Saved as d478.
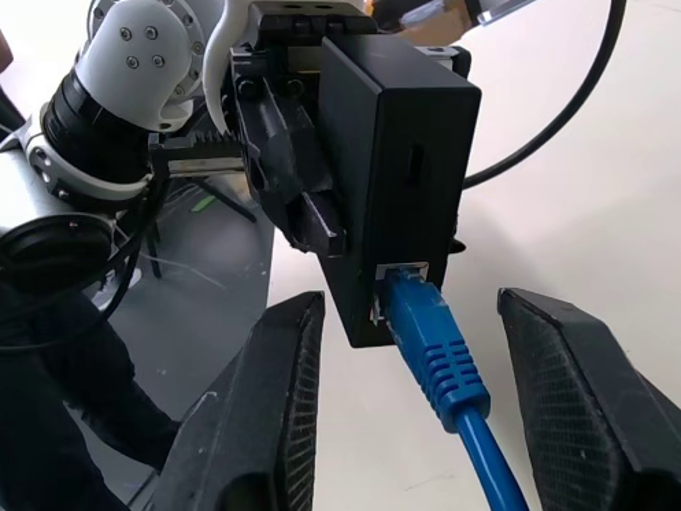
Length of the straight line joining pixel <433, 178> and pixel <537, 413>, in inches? 1.7
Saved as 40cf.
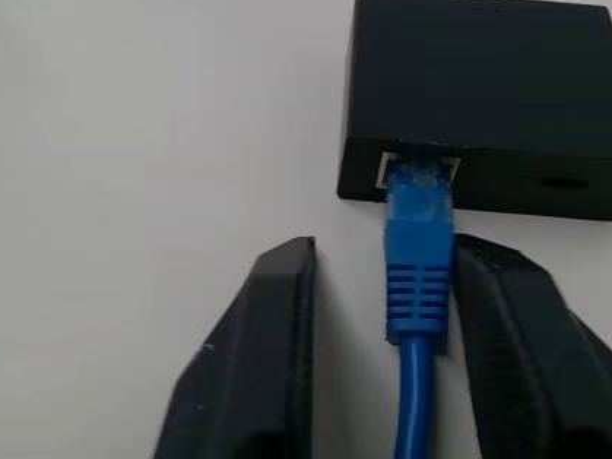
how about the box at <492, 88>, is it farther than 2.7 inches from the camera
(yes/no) Yes
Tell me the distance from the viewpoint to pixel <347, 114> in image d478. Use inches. 4.2
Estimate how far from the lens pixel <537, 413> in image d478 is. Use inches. 3.1
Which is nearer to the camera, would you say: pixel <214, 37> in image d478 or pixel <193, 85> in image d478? pixel <214, 37> in image d478
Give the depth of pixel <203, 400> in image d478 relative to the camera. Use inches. 2.7
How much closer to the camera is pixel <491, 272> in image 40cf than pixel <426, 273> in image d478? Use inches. 1.4
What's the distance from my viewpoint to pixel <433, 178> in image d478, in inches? 3.9
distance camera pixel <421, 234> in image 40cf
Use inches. 3.5
